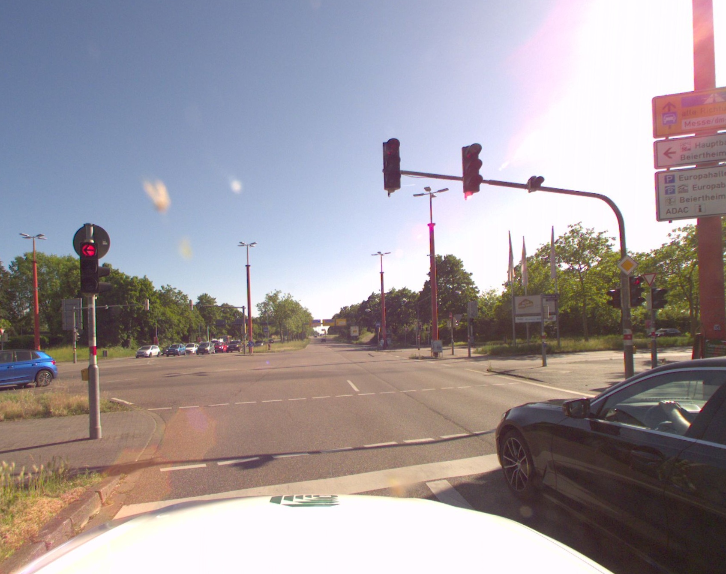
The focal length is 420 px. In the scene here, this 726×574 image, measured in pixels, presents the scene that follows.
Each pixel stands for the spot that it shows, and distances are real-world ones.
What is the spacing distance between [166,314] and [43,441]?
241 feet

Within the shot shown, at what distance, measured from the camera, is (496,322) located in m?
70.9

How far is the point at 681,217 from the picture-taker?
36.6 feet

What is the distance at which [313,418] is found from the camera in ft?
26.1

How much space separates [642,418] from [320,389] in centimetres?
999

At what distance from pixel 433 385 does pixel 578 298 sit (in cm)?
3170

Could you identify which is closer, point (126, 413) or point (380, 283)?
point (126, 413)

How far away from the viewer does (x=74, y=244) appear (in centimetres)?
639

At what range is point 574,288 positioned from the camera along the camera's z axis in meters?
42.1

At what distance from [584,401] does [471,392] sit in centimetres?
881

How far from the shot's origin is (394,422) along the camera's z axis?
25.3ft

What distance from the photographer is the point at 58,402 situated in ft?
27.5

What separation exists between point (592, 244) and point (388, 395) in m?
33.5

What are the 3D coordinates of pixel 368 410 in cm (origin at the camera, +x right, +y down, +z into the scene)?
(9, 263, 883)

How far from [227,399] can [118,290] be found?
193ft

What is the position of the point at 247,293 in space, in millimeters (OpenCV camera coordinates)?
(-13521, 659, 46919)

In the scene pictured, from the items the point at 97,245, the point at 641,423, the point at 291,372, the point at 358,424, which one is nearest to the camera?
the point at 641,423

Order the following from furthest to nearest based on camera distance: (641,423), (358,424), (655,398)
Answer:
(358,424) > (655,398) > (641,423)

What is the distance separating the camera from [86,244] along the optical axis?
6193mm

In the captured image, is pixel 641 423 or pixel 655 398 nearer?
pixel 641 423

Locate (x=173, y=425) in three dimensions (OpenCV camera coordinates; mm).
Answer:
(-3538, 2536, 7070)

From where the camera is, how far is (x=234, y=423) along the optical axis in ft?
24.2

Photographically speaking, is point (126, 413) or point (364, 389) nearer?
point (126, 413)
